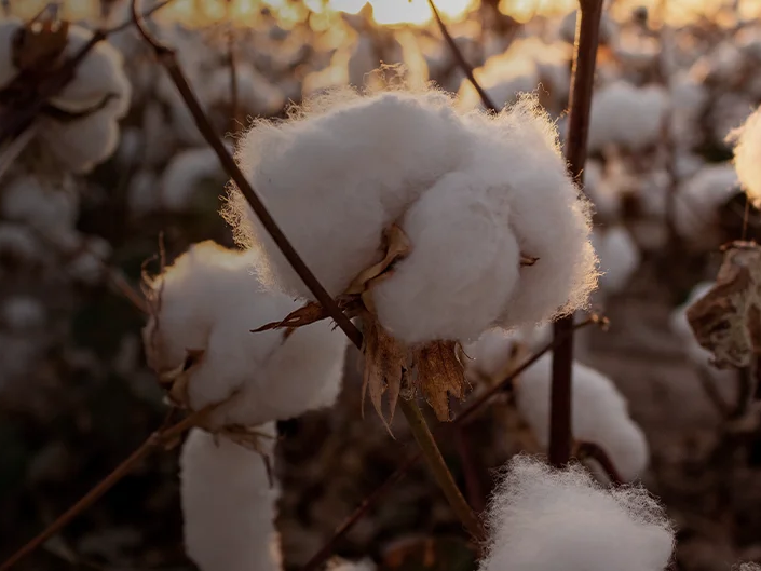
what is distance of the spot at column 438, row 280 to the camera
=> 19.8 cm
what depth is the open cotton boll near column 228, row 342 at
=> 27.1 cm
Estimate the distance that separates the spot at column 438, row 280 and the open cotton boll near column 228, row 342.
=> 8.7 cm
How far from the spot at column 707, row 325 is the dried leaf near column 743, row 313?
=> 1.0 cm
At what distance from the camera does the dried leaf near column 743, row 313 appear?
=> 28.3 cm
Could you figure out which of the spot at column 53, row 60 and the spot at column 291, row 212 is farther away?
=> the spot at column 53, row 60
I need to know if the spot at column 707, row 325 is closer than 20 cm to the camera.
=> nope
